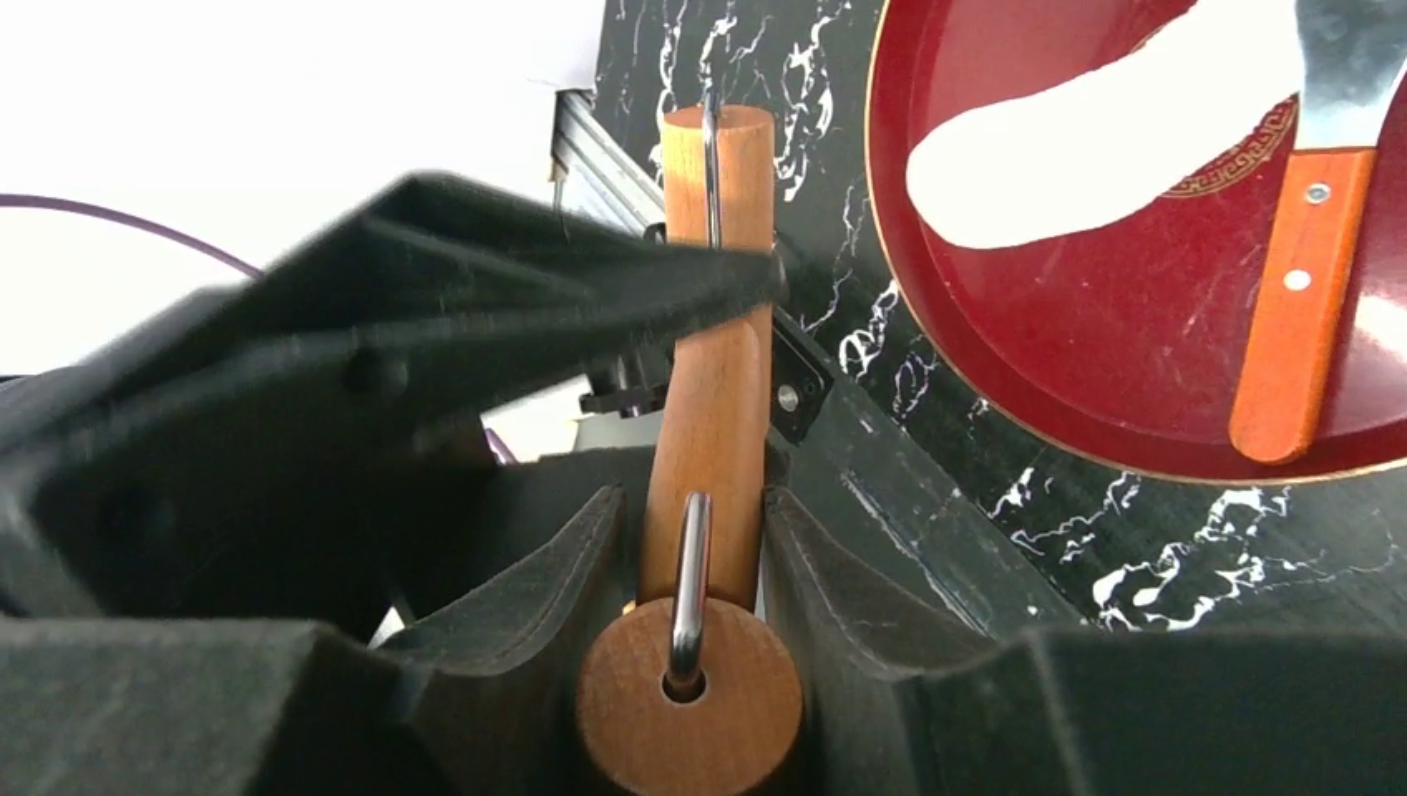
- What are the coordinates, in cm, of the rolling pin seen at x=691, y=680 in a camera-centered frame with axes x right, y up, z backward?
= -0.2, -3.3, -8.6
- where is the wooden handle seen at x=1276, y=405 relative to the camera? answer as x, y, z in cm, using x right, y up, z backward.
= 21.5, 0.0, -26.7
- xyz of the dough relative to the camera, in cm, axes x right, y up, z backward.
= 16.1, 11.3, -33.1
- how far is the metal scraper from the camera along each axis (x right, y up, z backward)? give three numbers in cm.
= 21.3, 7.3, -25.0
